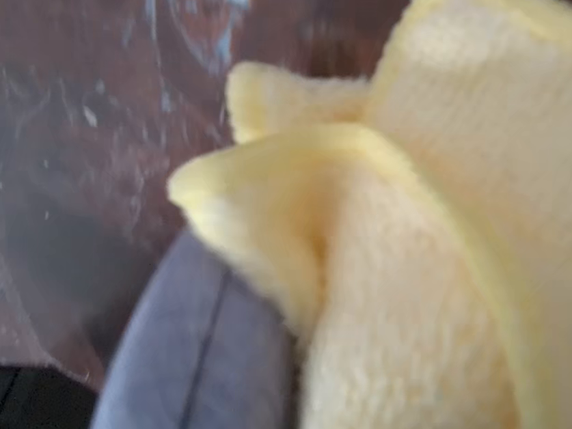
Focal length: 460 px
The surface at (91, 96) has a depth from the camera of 0.15 m.
From where the picture was taken, the surface at (262, 28) is about 0.10 m away.
Between the surface at (159, 116) and the surface at (95, 181), the one more in the foreground is the surface at (159, 116).
